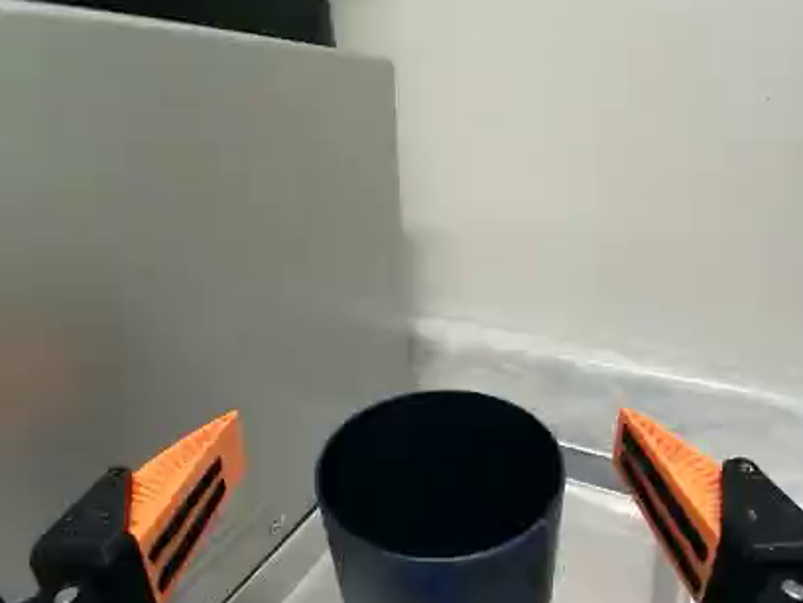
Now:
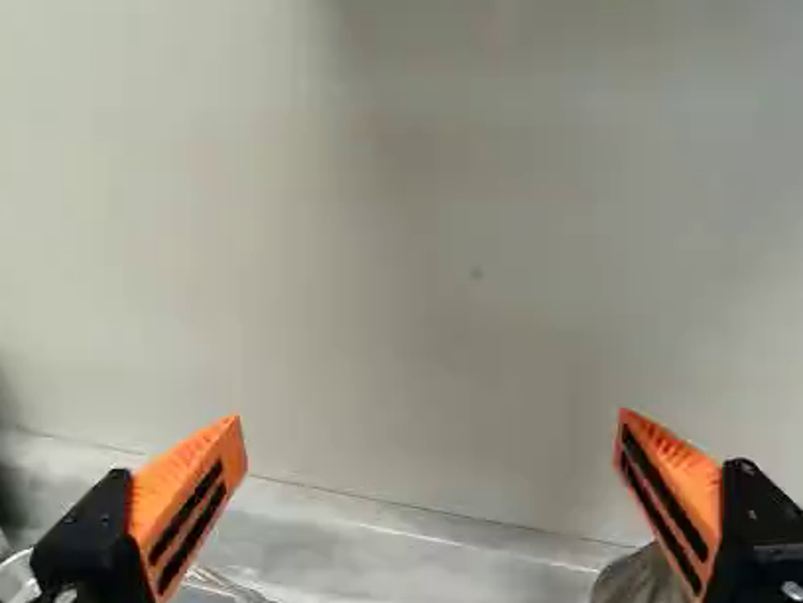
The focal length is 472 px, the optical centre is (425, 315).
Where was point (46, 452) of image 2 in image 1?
[445, 326]
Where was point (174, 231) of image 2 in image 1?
[672, 73]
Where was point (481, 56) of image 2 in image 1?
out of view
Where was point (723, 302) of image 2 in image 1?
out of view
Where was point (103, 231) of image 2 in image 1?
[588, 85]
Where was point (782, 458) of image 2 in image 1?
out of view
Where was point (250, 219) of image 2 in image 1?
[774, 46]
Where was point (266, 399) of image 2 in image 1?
[716, 258]
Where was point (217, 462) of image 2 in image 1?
on the gripper
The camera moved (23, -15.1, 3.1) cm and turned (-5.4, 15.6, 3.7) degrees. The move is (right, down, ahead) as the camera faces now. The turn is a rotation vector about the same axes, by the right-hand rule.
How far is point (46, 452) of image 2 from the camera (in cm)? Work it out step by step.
Match in image 1: (445, 326)
Lens distortion: small
Without the rotation = (445, 326) rotated by (5.4, -15.6, -3.7) degrees = (314, 284)
Disparity in x = 314 - 46 = 268 px
Pixels from centre = 314 - 425 = -111 px
Depth = (focal length * move right - pixels from centre * move ahead) / disparity = (472 * 23 - (-111) * 3.1) / 268 = (10856 - (-344.1)) / 268 = 11200.1 / 268 = 41.8 cm
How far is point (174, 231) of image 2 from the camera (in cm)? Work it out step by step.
Match in image 1: (672, 73)
Lens distortion: small
Without the rotation = (672, 73) rotated by (5.4, -15.6, -3.7) degrees = (518, 29)
Disparity in x = 518 - 174 = 344 px
Pixels from centre = 518 - 425 = 93 px
Depth = (focal length * move right - pixels from centre * move ahead) / disparity = (472 * 23 - 93 * 3.1) / 344 = (10856 - 288.3) / 344 = 10567.7 / 344 = 30.7 cm
